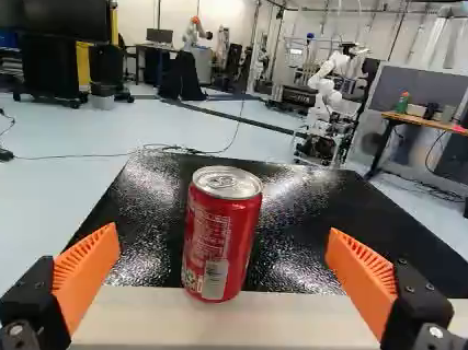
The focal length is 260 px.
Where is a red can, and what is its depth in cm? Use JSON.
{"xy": [223, 208], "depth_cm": 22.9}
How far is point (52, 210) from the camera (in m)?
1.543
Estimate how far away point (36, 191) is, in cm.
170.4
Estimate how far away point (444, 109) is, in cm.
259.6
